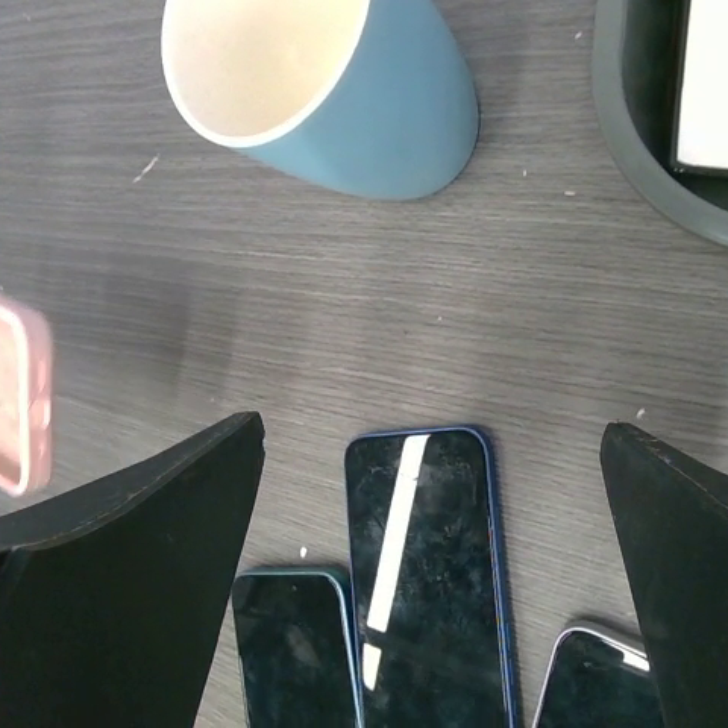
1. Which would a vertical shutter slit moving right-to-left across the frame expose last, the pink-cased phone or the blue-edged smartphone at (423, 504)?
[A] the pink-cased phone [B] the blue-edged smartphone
A
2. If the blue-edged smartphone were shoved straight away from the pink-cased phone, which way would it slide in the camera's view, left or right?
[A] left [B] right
B
